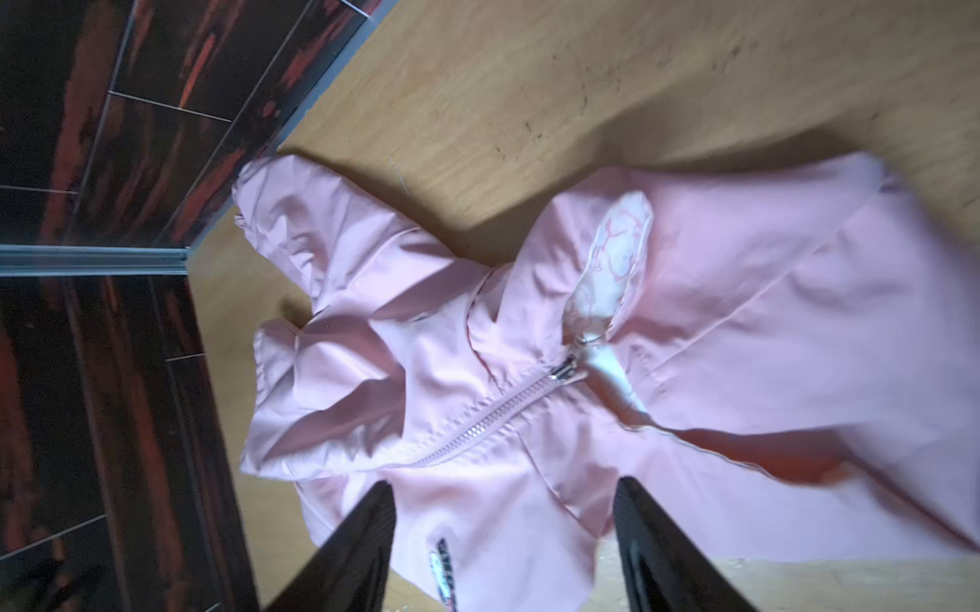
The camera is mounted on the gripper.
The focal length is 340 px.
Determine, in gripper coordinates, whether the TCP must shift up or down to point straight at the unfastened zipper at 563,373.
Down.
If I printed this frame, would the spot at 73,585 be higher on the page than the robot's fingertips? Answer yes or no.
No.
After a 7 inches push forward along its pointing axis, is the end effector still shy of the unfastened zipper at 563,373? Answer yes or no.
No.
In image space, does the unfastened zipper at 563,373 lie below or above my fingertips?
Above.
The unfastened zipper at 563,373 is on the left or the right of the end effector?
Right.
